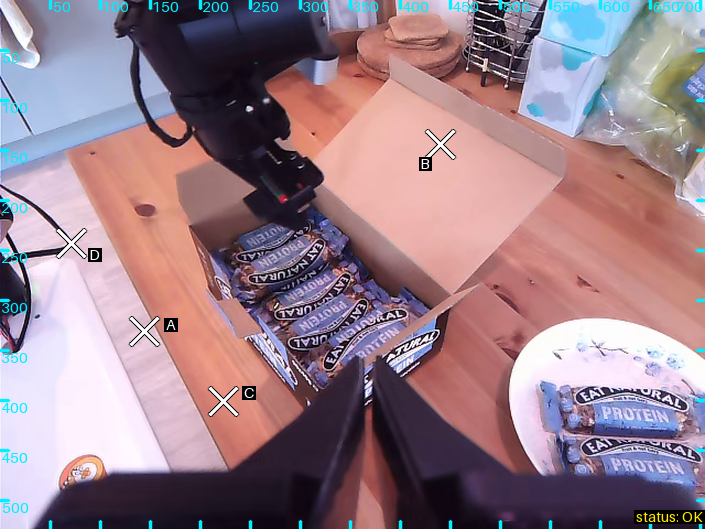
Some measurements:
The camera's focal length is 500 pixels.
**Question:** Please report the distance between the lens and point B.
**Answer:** It's about 0.486m away.

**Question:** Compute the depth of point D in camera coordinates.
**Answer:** Maybe 0.614m.

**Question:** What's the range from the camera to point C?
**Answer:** It's 0.463m away.

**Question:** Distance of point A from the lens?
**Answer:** It's 0.520m away.

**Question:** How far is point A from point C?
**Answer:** Approximately 0.126m.

